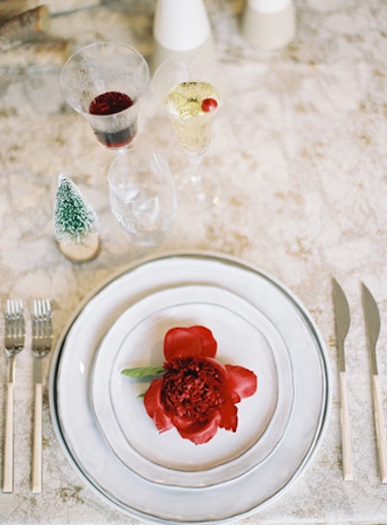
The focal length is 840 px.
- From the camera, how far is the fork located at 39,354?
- about 87.1 cm
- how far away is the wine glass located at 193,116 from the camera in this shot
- about 90.4 cm
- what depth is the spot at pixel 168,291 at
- about 87.4 cm
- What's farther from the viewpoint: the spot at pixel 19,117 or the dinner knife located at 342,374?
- the spot at pixel 19,117
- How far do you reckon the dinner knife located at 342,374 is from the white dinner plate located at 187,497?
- about 20.0 cm
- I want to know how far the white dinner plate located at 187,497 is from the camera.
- about 80.9 cm
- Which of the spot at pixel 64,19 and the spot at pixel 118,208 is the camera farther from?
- the spot at pixel 64,19
